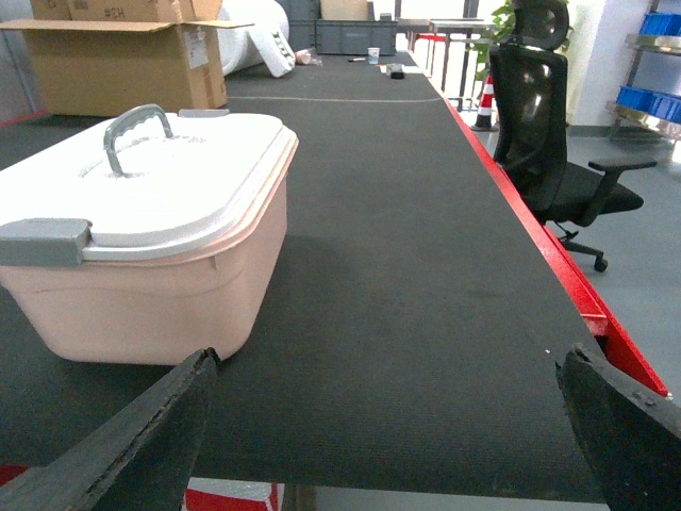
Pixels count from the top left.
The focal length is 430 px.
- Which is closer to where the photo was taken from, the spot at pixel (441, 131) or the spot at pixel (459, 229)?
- The spot at pixel (459, 229)
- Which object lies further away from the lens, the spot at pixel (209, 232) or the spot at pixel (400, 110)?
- The spot at pixel (400, 110)
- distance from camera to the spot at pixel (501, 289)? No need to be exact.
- 51 centimetres
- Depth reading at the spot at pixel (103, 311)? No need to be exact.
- 32 centimetres
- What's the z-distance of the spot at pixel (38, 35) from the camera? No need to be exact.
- 115 centimetres
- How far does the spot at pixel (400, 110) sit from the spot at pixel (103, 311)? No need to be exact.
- 125 centimetres
